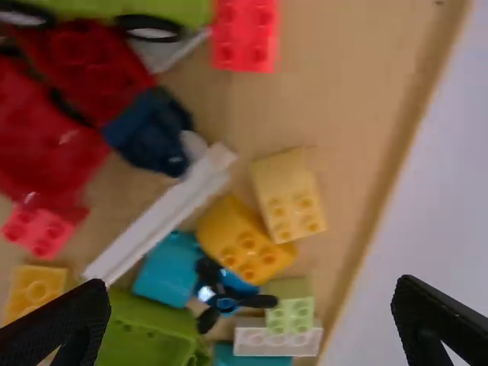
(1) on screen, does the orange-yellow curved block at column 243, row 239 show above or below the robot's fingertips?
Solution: above
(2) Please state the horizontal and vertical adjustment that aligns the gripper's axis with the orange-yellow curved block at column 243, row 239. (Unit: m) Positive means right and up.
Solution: (-0.005, -0.032)
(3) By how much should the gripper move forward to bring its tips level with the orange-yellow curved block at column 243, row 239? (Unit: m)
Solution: 0.073
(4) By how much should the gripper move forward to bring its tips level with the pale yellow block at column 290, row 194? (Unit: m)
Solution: 0.076
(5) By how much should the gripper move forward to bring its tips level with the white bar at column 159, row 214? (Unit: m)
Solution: 0.054
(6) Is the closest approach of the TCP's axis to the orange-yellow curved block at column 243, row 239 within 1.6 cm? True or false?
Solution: false
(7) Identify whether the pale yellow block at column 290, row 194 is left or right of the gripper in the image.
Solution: right
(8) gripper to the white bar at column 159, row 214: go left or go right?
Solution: left
